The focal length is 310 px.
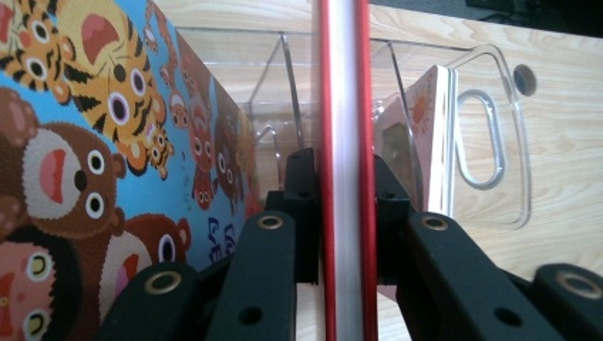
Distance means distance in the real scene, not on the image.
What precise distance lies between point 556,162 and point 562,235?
106mm

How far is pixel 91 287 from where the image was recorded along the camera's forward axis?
0.069 m

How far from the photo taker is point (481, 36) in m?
0.440

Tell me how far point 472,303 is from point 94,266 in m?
0.078

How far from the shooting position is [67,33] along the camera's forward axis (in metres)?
0.074

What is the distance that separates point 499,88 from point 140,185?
25.5 centimetres

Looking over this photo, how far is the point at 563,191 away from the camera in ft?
1.483

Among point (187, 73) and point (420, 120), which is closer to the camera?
point (187, 73)

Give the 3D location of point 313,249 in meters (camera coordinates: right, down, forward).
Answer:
(0.003, 0.021, 0.084)

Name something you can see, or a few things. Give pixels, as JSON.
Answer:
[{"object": "clear rack", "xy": [491, 134]}]

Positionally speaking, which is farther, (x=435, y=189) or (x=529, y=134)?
(x=529, y=134)

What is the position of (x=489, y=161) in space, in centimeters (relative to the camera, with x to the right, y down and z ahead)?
(25.1, -1.3, 40.9)

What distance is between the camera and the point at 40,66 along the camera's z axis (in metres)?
0.065

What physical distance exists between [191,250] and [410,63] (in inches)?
13.91

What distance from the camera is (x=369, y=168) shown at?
0.075 meters

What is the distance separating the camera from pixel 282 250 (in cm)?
6.3

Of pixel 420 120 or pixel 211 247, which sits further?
pixel 420 120

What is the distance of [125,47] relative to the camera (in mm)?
98
